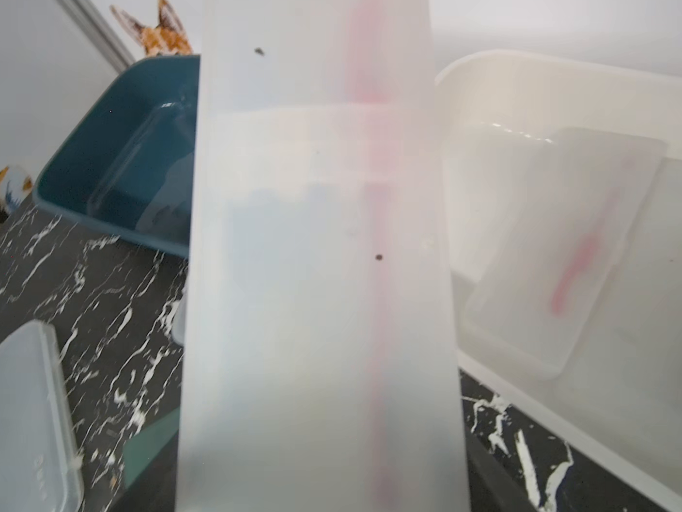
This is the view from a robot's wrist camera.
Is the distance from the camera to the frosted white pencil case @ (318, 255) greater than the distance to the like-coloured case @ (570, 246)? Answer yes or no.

no

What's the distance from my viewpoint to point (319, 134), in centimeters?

It's roughly 8.5 cm from the lens.

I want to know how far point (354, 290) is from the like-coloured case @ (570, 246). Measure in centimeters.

Close to 25.9 cm.

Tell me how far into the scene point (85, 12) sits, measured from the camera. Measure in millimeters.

Around 526 mm.

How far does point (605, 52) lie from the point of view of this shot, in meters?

Approximately 0.291 m.

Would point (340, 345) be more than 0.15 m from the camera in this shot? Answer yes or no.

no

